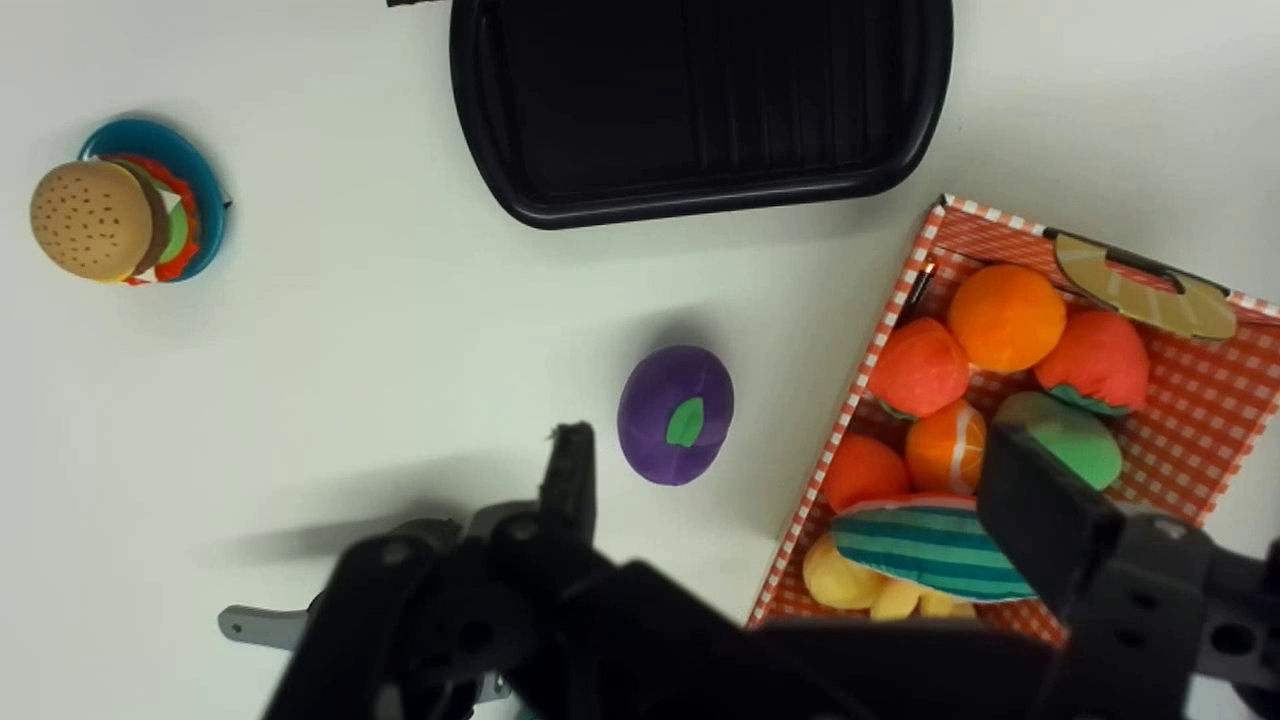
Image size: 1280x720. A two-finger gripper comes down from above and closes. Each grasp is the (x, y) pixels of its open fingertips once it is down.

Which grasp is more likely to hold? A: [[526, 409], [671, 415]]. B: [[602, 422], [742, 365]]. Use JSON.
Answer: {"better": "B", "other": "finger_hits_object"}

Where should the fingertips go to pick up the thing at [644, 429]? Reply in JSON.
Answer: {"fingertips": [[603, 399], [748, 426]]}

